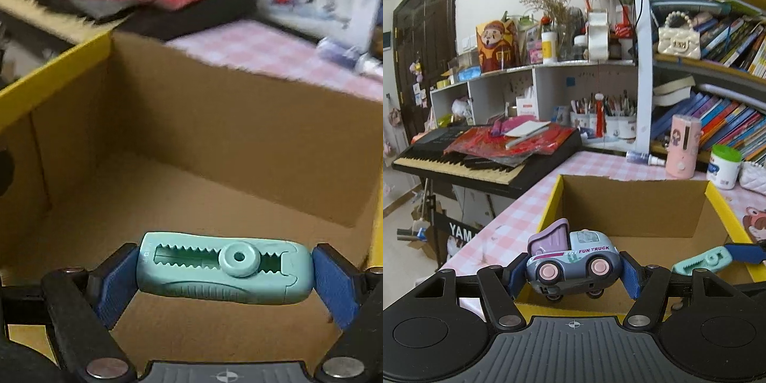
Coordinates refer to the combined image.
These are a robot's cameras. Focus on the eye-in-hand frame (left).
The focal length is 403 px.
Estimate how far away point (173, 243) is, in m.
0.14
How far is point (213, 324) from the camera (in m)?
0.25
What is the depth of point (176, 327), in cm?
24.5
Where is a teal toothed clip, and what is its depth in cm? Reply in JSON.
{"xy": [225, 274], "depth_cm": 13.3}
